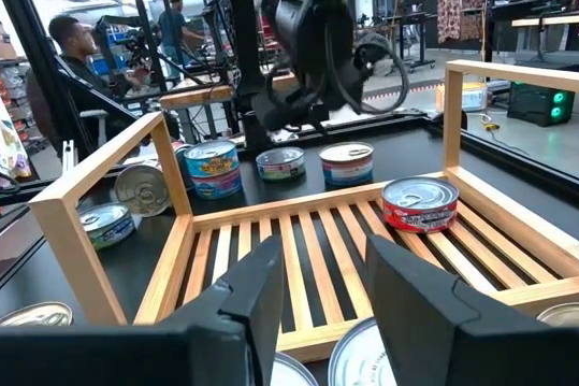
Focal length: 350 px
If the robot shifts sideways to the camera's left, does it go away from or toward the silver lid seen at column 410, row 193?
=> away from
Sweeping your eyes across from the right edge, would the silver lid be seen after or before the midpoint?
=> before
